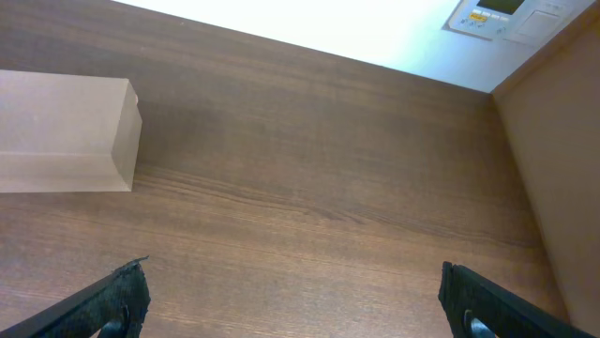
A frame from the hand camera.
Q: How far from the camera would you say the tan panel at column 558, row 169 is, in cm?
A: The camera is 59.3 centimeters from the tan panel at column 558, row 169.
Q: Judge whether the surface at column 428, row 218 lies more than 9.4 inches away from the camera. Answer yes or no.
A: yes
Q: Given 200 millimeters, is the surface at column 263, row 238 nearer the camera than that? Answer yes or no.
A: no
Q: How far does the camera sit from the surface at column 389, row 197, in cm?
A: Approximately 55.4 centimeters.
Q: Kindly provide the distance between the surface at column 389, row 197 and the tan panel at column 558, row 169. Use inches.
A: Approximately 13.8 inches.
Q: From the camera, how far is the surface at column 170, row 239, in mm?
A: The depth is 434 millimeters.
